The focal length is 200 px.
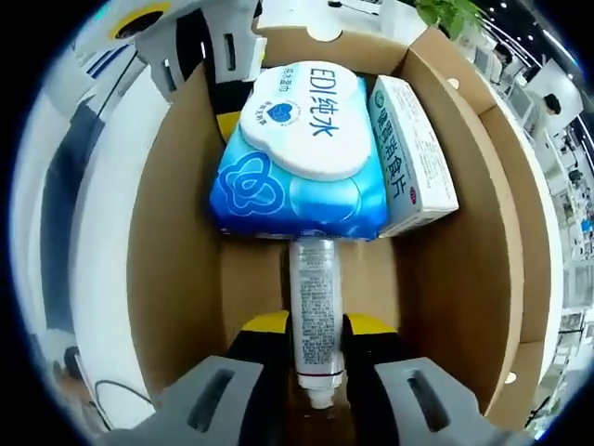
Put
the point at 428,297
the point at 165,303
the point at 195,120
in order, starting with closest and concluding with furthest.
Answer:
the point at 165,303, the point at 195,120, the point at 428,297

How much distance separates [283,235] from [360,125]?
3.04 inches

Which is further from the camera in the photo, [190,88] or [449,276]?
[449,276]

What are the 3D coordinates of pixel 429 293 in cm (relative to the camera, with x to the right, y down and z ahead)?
(8.1, 4.5, 11.0)

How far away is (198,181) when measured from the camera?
0.319 feet

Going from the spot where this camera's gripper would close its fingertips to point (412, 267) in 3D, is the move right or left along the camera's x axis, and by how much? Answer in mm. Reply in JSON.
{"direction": "right", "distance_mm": 66}

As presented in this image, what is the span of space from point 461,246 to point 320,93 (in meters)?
0.124

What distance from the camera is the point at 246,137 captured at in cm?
9.2

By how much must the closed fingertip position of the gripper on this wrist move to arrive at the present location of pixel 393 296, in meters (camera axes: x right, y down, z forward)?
(0.052, -0.002, 0.006)

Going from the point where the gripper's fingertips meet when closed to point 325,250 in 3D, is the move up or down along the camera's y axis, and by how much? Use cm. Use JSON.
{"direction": "up", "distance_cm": 4.3}

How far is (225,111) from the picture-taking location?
4.15 inches

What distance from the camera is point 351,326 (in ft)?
0.287

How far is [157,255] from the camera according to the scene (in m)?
0.061

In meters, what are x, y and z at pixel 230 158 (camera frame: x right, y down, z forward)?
(-0.042, -0.036, 0.093)

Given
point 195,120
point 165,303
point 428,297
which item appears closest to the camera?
point 165,303

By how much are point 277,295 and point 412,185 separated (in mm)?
108

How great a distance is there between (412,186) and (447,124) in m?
0.054

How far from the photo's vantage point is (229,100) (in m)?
0.101

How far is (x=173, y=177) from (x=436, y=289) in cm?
16.1

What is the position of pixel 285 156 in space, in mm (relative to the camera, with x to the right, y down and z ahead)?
(-12, -33, 88)

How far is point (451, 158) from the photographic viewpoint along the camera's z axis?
0.300 ft

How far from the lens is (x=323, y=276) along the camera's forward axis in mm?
101

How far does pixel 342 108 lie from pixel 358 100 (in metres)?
0.019

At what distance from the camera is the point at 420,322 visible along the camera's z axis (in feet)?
0.368

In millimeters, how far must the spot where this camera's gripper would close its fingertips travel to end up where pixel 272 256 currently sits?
51

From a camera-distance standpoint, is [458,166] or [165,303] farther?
[458,166]
